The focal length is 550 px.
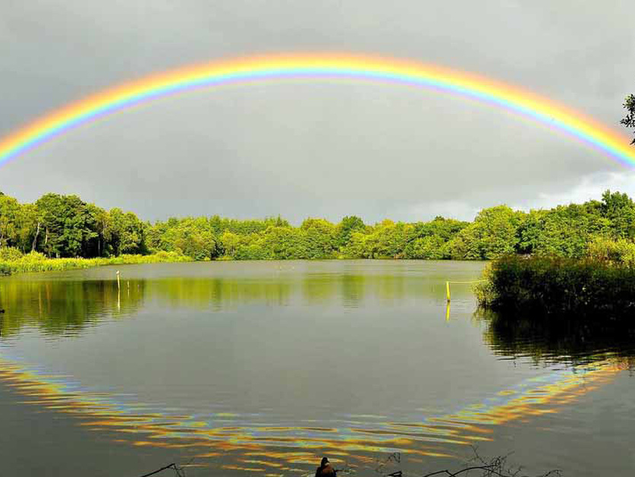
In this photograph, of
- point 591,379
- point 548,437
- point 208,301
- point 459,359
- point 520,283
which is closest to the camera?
point 548,437

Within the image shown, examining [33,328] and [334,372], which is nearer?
[334,372]

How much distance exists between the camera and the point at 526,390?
18.6 m

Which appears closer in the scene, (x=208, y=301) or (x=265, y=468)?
(x=265, y=468)

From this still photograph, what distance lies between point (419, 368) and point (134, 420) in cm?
1192

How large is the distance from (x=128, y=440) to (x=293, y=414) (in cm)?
451

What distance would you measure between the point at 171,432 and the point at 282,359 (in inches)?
420

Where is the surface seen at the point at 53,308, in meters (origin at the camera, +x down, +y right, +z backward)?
(5.64, -21.22, -42.79)

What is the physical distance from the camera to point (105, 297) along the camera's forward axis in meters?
53.1

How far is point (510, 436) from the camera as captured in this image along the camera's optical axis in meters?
13.5

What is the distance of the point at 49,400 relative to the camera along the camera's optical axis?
16.6 meters

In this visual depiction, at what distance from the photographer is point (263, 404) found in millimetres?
16302

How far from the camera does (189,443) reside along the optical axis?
12627 millimetres

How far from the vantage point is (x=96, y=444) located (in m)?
12.5

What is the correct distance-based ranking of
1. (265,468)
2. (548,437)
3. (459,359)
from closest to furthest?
(265,468) < (548,437) < (459,359)

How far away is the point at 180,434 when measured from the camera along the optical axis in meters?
13.3

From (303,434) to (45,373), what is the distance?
12638 mm

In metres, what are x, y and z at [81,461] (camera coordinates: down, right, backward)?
(4.82, -5.11, -11.57)

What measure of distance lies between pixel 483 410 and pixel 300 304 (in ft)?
107

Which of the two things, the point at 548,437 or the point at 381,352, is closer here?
the point at 548,437

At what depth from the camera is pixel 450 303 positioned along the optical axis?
4818cm

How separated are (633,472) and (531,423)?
126 inches

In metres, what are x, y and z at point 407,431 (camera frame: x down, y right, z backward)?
(4.77, 2.19, -13.76)
